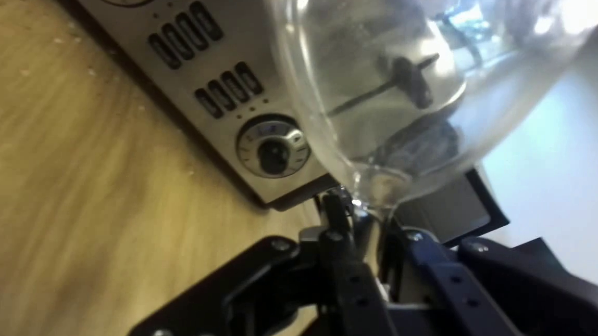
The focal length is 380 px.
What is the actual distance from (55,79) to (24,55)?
0.051 feet

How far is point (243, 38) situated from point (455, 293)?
182 millimetres

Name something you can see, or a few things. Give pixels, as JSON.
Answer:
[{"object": "wine glass", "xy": [422, 84]}]

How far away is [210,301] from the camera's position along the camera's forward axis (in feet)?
0.305

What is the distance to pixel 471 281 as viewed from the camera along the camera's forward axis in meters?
0.098

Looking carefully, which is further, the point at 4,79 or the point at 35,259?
the point at 4,79

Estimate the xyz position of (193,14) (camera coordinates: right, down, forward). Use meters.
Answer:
(-0.059, -0.086, 0.214)

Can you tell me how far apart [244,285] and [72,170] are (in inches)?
4.39

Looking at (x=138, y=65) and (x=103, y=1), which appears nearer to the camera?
(x=103, y=1)

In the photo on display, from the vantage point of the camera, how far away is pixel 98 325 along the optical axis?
0.142 metres

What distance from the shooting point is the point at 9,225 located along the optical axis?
130 mm

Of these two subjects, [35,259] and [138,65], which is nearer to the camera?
[35,259]

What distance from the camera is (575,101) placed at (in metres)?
3.247

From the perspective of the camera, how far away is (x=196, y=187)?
0.808ft

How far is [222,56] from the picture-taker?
229 millimetres

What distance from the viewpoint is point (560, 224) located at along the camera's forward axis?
8.907 ft

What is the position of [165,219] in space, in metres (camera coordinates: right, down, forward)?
(-0.072, 0.028, 0.204)

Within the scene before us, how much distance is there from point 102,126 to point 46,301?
0.096m
